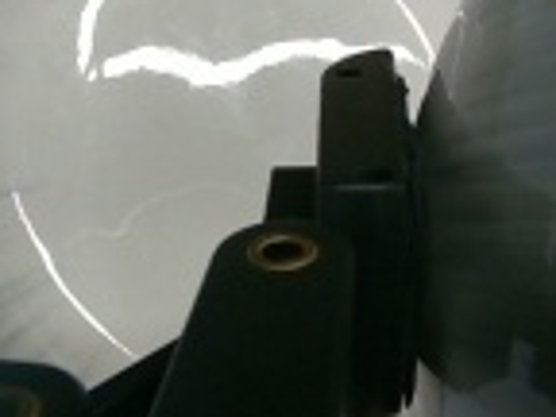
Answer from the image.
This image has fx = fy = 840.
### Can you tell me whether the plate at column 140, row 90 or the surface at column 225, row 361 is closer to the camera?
the surface at column 225, row 361

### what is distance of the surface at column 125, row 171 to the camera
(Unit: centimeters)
20.4 cm

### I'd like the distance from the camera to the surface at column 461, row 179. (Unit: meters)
0.090 m

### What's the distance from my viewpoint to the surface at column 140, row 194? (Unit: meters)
0.205 m

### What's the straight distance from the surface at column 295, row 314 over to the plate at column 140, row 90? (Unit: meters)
0.147 m

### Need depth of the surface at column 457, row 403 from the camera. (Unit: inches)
3.6 in

